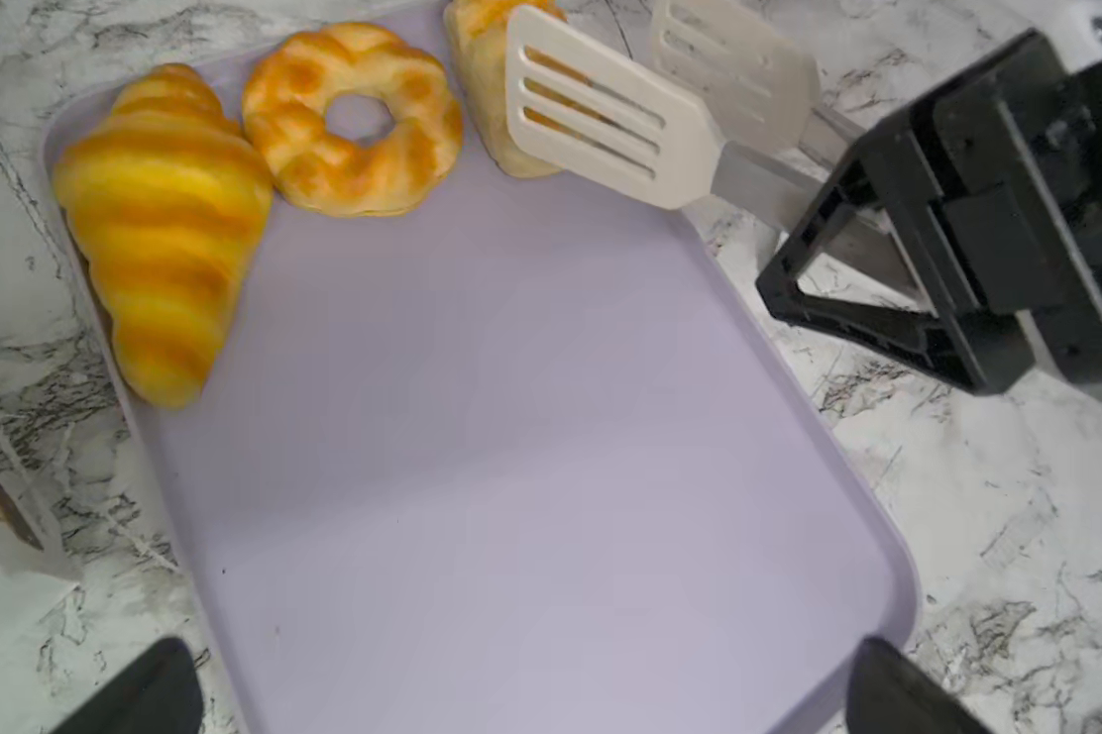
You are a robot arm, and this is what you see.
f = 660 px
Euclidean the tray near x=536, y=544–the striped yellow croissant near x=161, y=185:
202 millimetres
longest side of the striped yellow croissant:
115 millimetres
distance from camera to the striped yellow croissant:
260 millimetres
